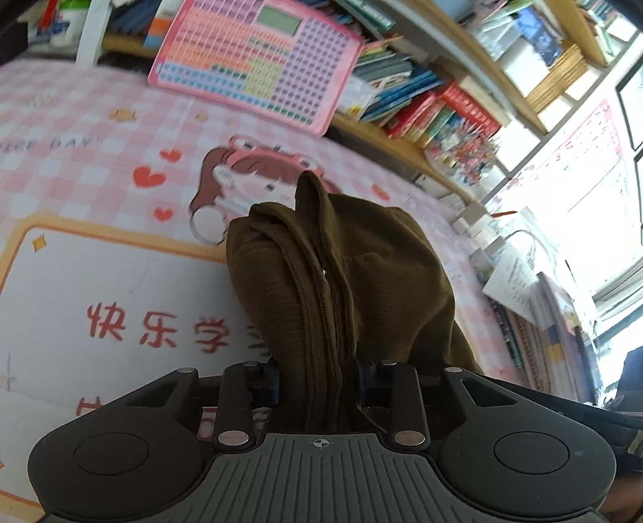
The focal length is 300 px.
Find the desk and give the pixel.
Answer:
[80, 133]

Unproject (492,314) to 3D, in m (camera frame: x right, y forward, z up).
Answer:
(0.300, 0.467, -0.064)

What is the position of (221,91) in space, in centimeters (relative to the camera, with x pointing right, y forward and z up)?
(-15.4, 37.5, 28.2)

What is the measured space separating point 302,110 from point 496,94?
0.49 m

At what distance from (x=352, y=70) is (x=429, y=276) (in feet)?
1.62

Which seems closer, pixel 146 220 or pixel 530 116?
pixel 146 220

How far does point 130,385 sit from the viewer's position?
0.470 feet

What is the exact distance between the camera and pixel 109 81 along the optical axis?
0.28 metres

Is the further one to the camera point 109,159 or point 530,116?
point 530,116

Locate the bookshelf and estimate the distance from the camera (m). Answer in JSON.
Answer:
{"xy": [462, 101], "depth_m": 0.554}

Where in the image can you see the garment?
(342, 274)

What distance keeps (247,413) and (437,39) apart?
70.3 cm

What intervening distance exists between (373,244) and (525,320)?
0.41 metres

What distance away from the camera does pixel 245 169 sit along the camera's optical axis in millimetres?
322

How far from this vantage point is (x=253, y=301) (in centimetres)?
14.1

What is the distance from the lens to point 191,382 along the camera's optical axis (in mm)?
82

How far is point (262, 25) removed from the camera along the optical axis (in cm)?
33.8

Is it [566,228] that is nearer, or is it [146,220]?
[146,220]

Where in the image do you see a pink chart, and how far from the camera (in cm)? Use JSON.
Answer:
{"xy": [257, 60], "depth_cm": 37.0}

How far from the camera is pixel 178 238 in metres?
0.22

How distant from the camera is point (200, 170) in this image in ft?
0.92
